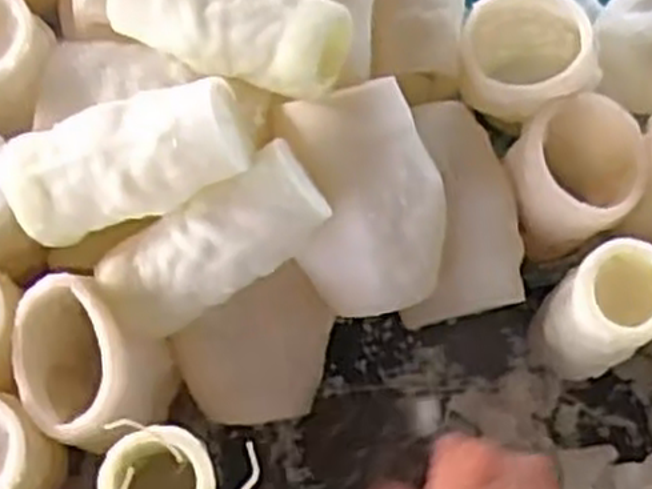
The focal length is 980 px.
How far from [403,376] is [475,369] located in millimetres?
42

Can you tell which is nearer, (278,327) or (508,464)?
(508,464)

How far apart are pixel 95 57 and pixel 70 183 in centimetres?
8.5

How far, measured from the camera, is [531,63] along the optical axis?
589 mm

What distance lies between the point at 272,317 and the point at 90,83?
15.2 centimetres

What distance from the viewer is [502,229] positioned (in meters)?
0.53

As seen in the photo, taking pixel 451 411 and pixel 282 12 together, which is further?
pixel 451 411

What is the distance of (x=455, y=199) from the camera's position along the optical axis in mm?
519

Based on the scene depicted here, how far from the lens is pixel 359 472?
1.705ft

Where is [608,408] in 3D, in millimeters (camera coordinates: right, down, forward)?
(162, 94, 558)

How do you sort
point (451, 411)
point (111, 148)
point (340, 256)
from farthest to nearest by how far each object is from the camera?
point (451, 411)
point (340, 256)
point (111, 148)

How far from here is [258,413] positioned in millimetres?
519

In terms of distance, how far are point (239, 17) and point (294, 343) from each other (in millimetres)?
168

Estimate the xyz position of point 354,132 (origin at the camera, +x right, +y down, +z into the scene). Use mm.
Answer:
(14, -55, 484)

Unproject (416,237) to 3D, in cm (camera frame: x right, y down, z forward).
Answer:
(4.6, -0.3, 49.4)

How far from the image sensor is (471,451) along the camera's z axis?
460 millimetres

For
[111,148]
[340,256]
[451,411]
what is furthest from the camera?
[451,411]

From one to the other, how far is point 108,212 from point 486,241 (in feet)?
0.65

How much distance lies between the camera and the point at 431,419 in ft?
1.61

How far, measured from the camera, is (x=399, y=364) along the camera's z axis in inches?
22.40

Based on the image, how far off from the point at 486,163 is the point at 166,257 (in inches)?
7.18

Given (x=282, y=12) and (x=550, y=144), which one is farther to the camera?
(x=550, y=144)

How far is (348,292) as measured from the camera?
506 millimetres
